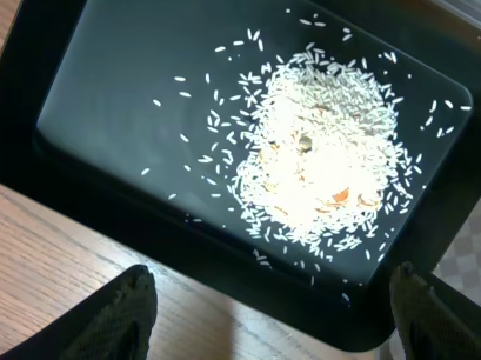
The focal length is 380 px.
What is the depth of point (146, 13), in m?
0.237
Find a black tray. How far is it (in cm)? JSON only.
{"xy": [72, 131], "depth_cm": 25.1}
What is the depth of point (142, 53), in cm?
24.1
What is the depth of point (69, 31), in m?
0.238
